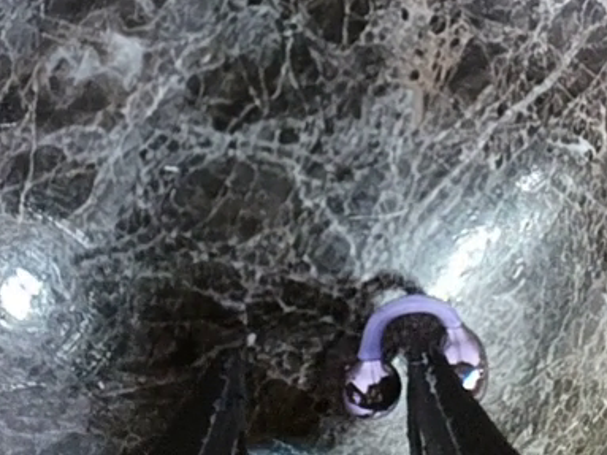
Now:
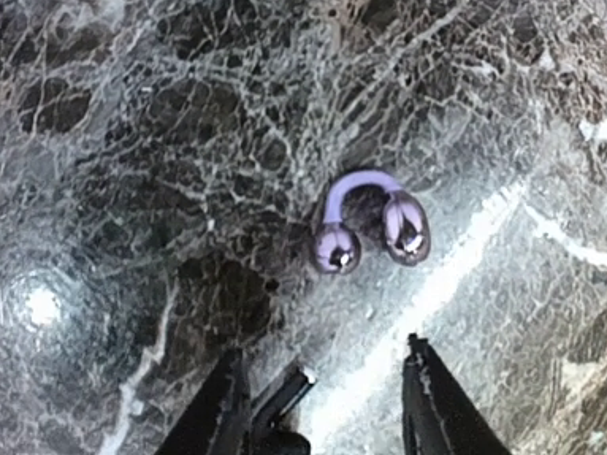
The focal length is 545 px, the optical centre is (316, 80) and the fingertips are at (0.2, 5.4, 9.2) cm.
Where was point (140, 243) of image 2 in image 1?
[161, 359]
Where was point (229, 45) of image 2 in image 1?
[281, 113]
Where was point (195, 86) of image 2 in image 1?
[236, 167]
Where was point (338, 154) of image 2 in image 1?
[412, 254]
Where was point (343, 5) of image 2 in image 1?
[427, 65]
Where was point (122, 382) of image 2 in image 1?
out of view
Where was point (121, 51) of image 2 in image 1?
[137, 116]
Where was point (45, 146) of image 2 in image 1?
[36, 234]
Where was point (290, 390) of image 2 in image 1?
out of view
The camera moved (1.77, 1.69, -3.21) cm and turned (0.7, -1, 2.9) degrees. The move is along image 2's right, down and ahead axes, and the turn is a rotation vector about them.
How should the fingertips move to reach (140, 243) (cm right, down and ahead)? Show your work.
Match in image 1: (161, 359)
Lens distortion: too large to triangulate
Estimated depth ~ 12.6 cm
Right of the camera ~ -4.4 cm
Down from the camera ~ 4.0 cm
From the fingertips = (right, down, depth) - fingertips = (-4.4, 4.0, 12.6) - (0.2, 5.4, 9.2) = (-4.6, -1.4, 3.4) cm
Between the fingers? no
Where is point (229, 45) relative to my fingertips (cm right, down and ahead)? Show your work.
Match in image 1: (281, 113)
Lens distortion: small
Without the rotation = (281, 113) rotated by (-0.7, 1, -2.9) degrees = (292, 121)
Shift in y = 121 - 45 = 76 px
Pixels from centre = 121 - 80 = 41 px
Depth = (focal length * move down - pixels from centre * move ahead) / shift = (545 * 1.69 - 41 * (-3.21)) / 76 = (921.05 - (-131.61)) / 76 = 1052.66 / 76 = 13.9 cm
Right of the camera = (x - centre x) * depth / focal length = (229 - 316) * 13.9 / 545 = -2.2 cm
Down from the camera = (y - centre y) * depth / focal length = (45 - 80) * 13.9 / 545 = -0.9 cm
From the fingertips = (right, down, depth) - fingertips = (-2.2, -0.9, 13.9) - (0.2, 5.4, 9.2) = (-2.4, -6.3, 4.7) cm
Between the fingers? no
